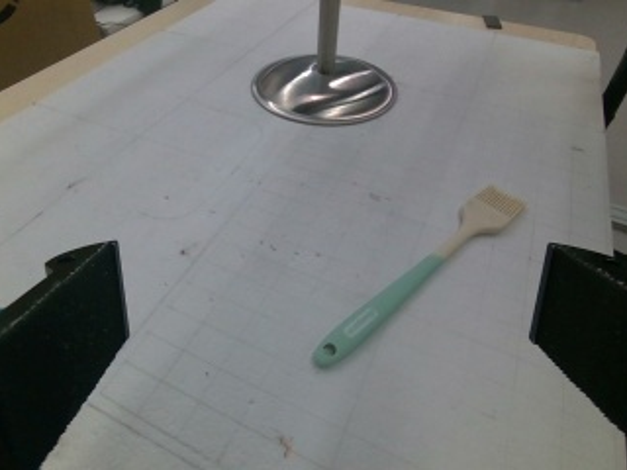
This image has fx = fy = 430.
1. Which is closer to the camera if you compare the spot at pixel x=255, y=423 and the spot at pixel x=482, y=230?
spot at pixel x=255, y=423
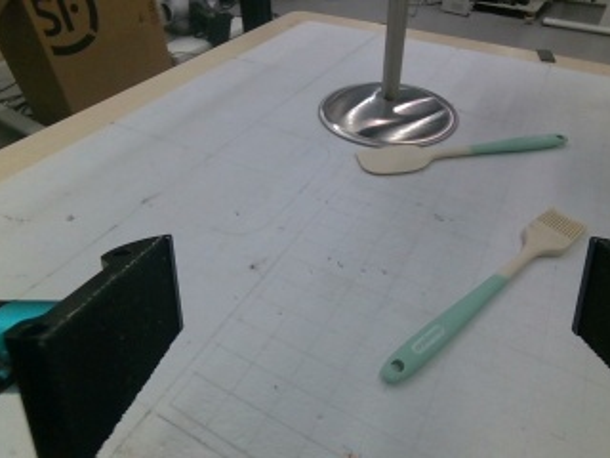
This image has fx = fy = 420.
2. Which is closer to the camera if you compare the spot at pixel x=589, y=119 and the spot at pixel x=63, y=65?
spot at pixel x=589, y=119
